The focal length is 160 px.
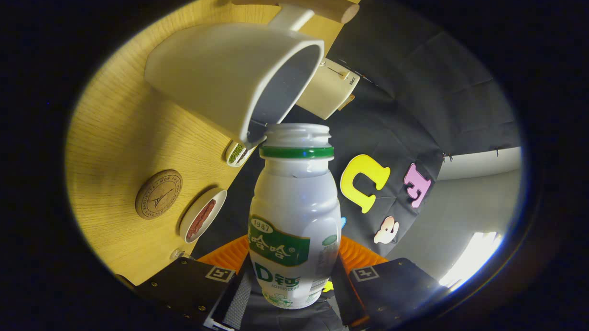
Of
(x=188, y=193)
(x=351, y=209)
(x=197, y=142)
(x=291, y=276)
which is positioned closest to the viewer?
(x=291, y=276)

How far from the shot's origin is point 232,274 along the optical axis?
60 mm

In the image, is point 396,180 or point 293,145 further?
point 396,180

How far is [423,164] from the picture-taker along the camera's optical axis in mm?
948

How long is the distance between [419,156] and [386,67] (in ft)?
2.595

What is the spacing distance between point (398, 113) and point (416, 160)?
16.72 inches

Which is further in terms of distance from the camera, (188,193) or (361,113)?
(361,113)

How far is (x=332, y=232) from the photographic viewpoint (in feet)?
0.256

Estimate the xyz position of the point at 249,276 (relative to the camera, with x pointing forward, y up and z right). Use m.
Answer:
(0.078, -0.088, -0.032)

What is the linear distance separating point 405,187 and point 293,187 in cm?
114.7

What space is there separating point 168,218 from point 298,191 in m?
0.283

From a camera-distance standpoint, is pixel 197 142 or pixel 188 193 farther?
pixel 188 193

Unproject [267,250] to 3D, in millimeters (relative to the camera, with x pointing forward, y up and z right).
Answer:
(75, -55, -16)

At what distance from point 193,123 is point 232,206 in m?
0.599

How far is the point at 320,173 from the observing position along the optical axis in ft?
0.259

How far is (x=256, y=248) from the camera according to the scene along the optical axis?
0.080m

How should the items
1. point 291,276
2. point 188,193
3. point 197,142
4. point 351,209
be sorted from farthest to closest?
point 351,209 > point 188,193 > point 197,142 > point 291,276

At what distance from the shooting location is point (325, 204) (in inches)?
3.02

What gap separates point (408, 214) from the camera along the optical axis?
2.991ft

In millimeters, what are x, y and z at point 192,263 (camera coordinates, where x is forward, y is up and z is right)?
(60, -66, -61)

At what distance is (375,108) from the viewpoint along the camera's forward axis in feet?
2.783

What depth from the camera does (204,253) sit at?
622 millimetres
